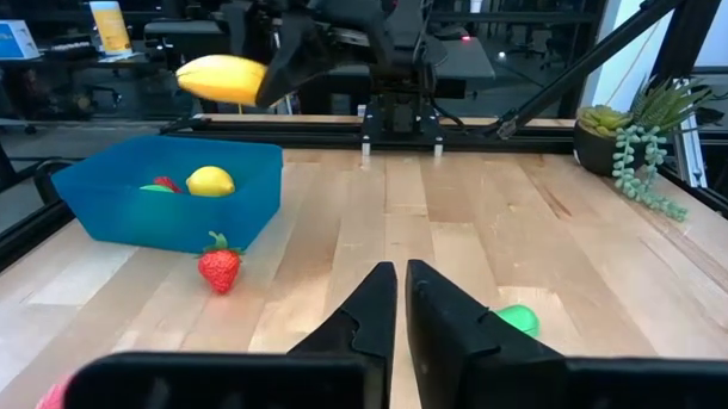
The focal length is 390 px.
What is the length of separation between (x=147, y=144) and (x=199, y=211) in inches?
6.77

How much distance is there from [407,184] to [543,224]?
0.537 feet

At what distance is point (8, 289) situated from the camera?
1.028ft

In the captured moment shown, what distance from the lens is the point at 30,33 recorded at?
164.5 cm

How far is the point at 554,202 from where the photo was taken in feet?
1.455

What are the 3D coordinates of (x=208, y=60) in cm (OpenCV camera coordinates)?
(-12.0, -11.1, 29.8)

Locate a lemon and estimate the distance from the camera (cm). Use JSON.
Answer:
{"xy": [210, 181], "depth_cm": 40.5}

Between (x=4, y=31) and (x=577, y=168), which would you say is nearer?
(x=577, y=168)

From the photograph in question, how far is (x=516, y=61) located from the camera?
328.7cm

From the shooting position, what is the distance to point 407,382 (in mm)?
239

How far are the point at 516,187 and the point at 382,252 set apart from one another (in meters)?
0.218

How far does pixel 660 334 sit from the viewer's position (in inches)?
10.70

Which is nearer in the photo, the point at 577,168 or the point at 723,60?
the point at 577,168

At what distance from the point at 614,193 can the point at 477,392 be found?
1.639 feet

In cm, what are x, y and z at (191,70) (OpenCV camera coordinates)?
(-13.0, -10.0, 29.1)

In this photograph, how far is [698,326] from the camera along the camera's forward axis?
279 mm

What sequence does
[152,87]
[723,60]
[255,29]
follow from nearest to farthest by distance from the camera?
[255,29] < [723,60] < [152,87]

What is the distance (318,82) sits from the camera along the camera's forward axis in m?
0.869
